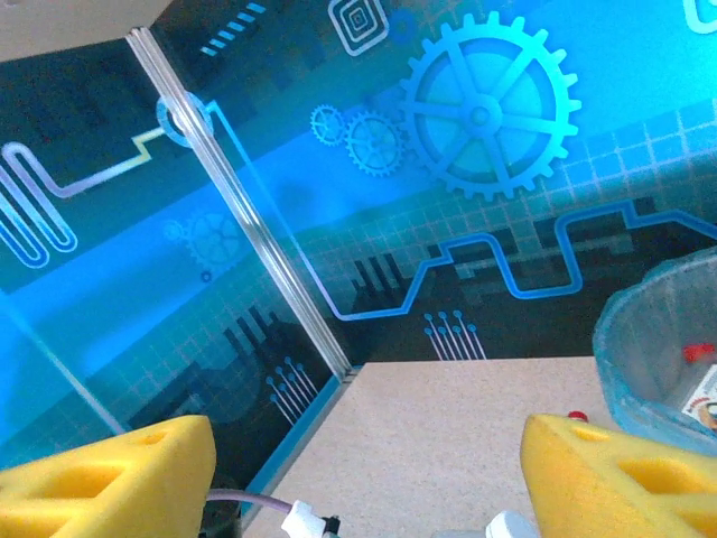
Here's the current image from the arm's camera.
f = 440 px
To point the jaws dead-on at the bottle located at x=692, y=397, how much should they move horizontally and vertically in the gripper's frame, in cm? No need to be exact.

Right 31 cm, then down 21 cm

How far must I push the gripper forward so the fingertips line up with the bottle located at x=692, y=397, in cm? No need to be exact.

Around 25 cm

